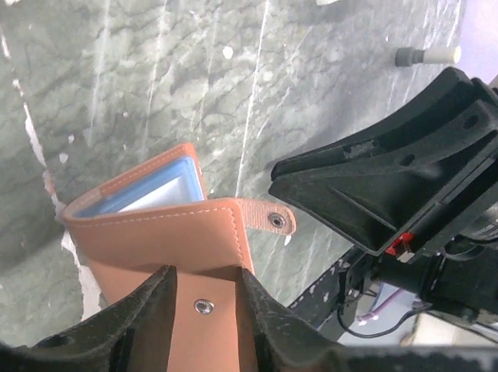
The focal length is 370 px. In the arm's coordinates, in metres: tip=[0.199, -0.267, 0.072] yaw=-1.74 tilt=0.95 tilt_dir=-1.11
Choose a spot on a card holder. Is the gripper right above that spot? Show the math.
Card holder: at (198, 237)
Where the gripper would land: (218, 274)
Gap right in the image ≈ -0.006 m
Gap up in the image ≈ 0.018 m
Image right, in the arm's axes = (cos(yaw), sin(yaw)) = (cos(-1.74), sin(-1.74)) = (-0.168, -0.986)
Image up, in the arm's axes = (-sin(yaw), cos(yaw)) = (0.986, -0.168)
Move = gap right × image right + gap up × image up = -0.006 × (-0.168, -0.986) + 0.018 × (0.986, -0.168) = (0.019, 0.003) m
Goal = tip + move = (0.199, -0.267) + (0.019, 0.003) = (0.218, -0.264) m
Distance to move = √(0.019² + 0.003²) = 0.019 m
Lined up (within 0.02 m)? 0.019 < 0.02, so yes
